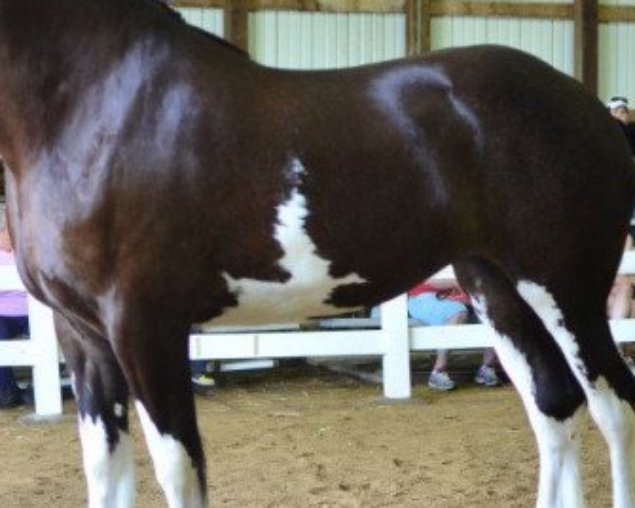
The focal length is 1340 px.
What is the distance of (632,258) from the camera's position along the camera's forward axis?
9049 mm

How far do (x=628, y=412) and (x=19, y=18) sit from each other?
214cm

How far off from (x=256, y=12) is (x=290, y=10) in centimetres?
33

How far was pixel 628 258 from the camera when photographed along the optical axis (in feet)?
29.6

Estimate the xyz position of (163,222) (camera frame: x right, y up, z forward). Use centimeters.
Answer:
(-41, 8, 358)

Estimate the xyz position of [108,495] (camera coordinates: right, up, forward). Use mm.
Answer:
(-610, -708, 3919)

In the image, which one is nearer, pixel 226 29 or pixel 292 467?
pixel 292 467

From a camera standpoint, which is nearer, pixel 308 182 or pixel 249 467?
pixel 308 182

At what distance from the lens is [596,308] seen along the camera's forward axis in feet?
13.3

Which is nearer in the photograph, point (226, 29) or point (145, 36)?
point (145, 36)

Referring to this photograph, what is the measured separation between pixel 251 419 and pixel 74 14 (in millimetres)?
4344

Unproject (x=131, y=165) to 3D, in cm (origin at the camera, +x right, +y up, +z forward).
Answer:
(-50, 24, 359)

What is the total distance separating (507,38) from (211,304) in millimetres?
10040

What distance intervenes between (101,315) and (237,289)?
39 centimetres

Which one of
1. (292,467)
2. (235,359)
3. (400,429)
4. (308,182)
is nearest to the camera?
(308,182)

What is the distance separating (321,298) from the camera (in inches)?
152

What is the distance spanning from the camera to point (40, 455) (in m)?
6.70

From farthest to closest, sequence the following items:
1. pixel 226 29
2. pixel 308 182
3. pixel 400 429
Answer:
pixel 226 29
pixel 400 429
pixel 308 182

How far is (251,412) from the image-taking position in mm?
8085

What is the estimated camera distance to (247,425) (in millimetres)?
7530

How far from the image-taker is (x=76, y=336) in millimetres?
3929

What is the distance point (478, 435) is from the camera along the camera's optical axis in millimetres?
7042

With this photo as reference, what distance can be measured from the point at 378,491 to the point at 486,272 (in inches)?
67.1
